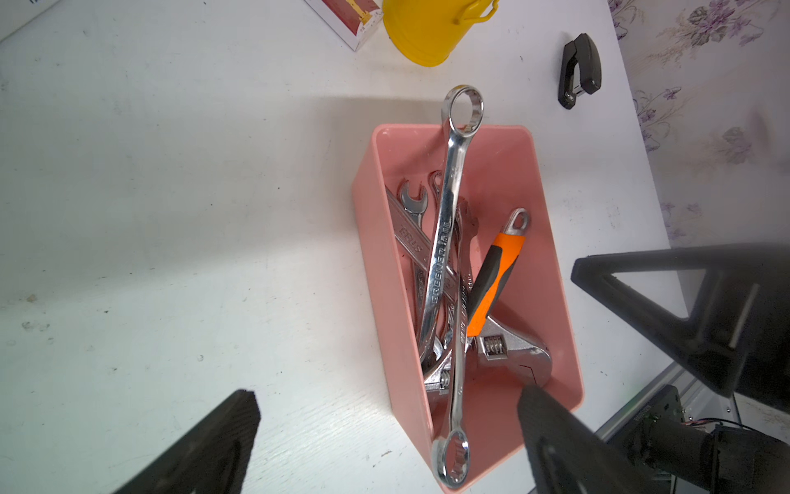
1. Give the horizontal offset in the image from the fingertips to the storage box located at (407, 150). Give it in cm.
That's 1.3 cm right.
2. Quick one: gripper-relative move to the long silver wrench located at (459, 136), all three components? Give it in cm.
5.1 cm right, 6.1 cm up and 15.5 cm forward to get there.
3. How much distance separates the camera from the storage box located at (407, 150)? Give it in cm.
23.1 cm or so.
4. Please tell me how far I should go up or down in the tool frame to center on the storage box located at (407, 150). Give it in cm.
Move 4.9 cm up.
